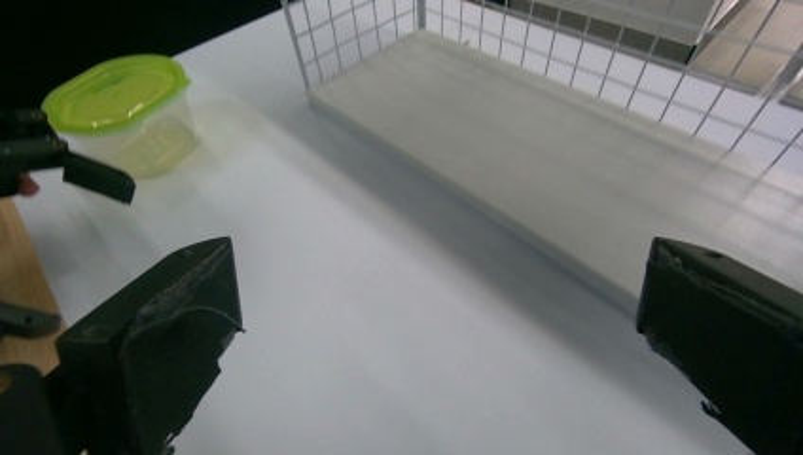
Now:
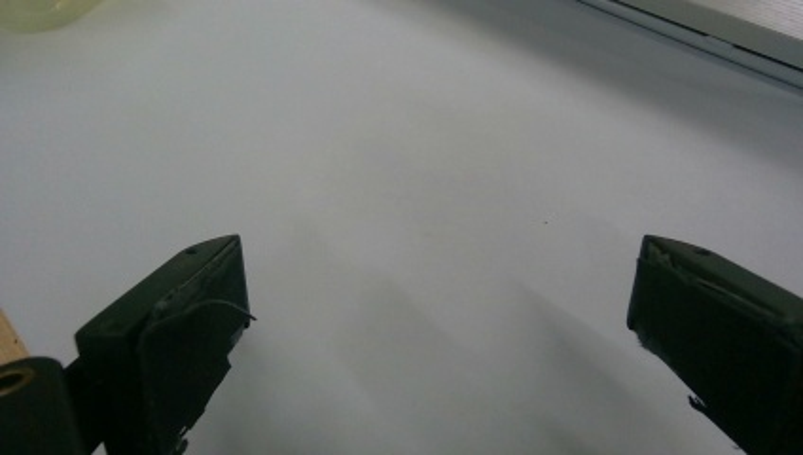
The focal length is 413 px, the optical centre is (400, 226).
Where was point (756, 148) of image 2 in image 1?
[691, 430]
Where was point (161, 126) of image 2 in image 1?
[257, 354]
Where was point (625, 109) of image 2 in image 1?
[596, 380]
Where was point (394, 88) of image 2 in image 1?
[427, 340]
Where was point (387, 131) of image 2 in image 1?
[420, 382]
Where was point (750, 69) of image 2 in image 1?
hidden
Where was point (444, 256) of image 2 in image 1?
out of view
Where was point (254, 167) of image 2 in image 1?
[323, 403]
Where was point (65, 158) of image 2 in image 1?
hidden
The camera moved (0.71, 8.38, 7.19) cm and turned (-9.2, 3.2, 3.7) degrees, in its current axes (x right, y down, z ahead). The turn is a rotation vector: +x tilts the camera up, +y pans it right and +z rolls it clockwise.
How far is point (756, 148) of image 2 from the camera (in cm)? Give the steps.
In image 1: (691, 430)
Lens distortion: small
With the camera's turn undone = (691, 430) rotated by (9.2, -3.2, -3.7) degrees = (652, 331)
Disparity in y = 331 - 148 = 183 px
Pixels from centre = 331 - 226 = 105 px
Depth = (focal length * move down - pixels from centre * move ahead) / disparity = (413 * 8.38 - 105 * 7.19) / 183 = (3460.94 - 754.95) / 183 = 2705.99 / 183 = 14.8 cm
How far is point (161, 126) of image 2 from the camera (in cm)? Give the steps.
In image 1: (257, 354)
Lens distortion: small
With the camera's turn undone = (257, 354) rotated by (9.2, -3.2, -3.7) degrees = (243, 295)
Disparity in y = 295 - 126 = 169 px
Pixels from centre = 295 - 226 = 69 px
Depth = (focal length * move down - pixels from centre * move ahead) / disparity = (413 * 8.38 - 69 * 7.19) / 169 = (3460.94 - 496.11) / 169 = 2964.83 / 169 = 17.5 cm
